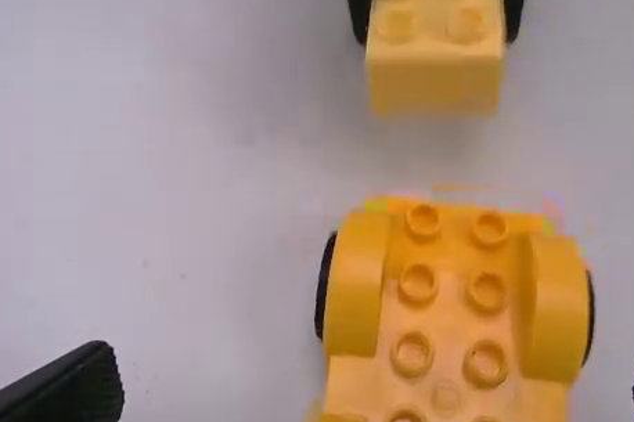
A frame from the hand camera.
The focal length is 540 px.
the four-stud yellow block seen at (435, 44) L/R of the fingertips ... right
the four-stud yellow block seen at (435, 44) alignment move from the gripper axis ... right: 1.3cm and up: 4.4cm
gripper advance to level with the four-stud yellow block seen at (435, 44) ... 5.8cm
